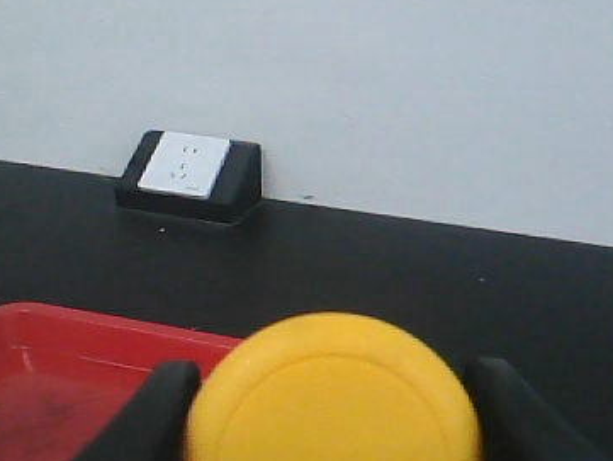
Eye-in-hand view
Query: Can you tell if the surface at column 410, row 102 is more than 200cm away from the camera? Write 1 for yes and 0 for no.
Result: 0
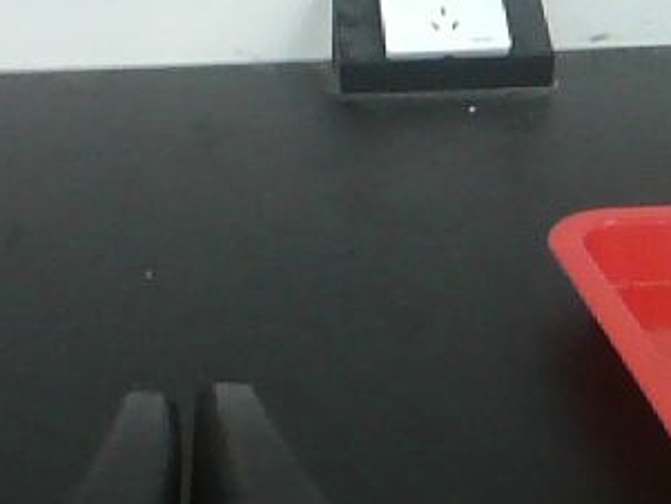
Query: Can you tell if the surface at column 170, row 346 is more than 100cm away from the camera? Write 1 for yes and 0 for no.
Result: 0
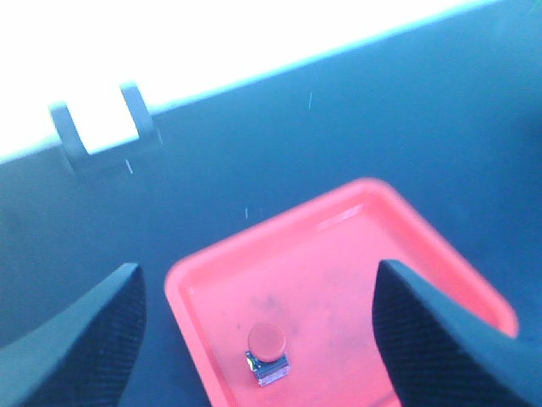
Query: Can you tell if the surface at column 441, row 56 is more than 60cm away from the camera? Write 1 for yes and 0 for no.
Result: 1
